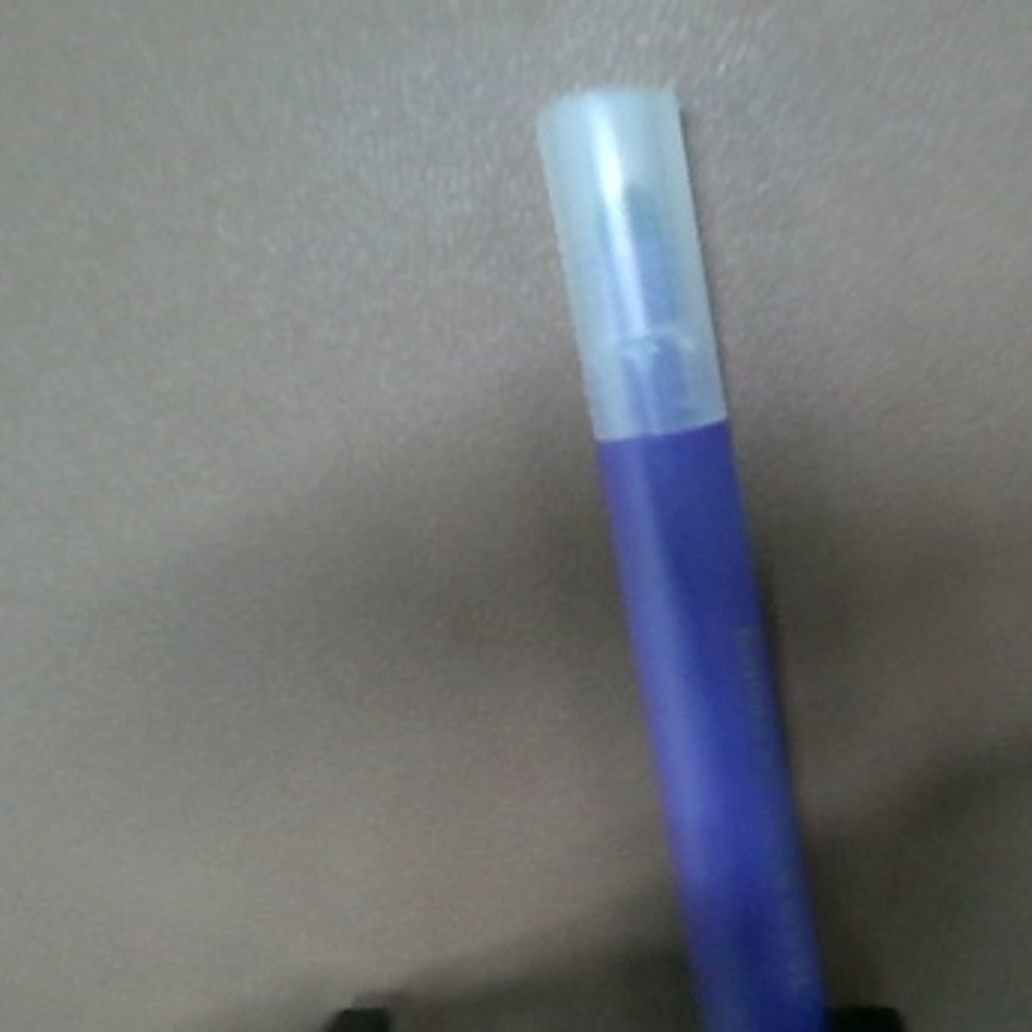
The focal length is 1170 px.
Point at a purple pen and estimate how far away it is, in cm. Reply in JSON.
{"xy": [613, 145], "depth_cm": 11.7}
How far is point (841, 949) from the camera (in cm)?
14.8
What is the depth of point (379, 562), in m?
0.137
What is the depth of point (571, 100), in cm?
11.8
